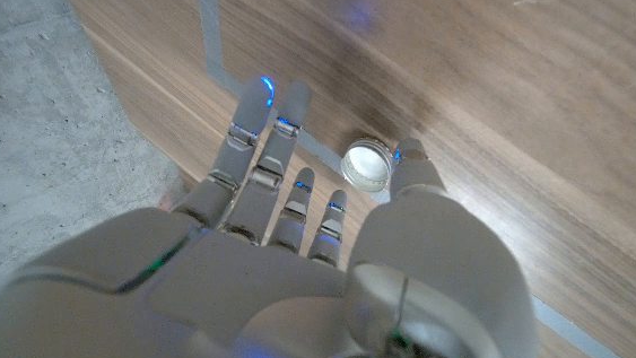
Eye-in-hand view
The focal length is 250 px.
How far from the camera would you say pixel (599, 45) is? 9.0 centimetres
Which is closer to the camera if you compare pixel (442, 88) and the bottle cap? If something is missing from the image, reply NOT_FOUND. pixel (442, 88)
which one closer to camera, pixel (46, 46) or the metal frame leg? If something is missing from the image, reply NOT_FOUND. NOT_FOUND
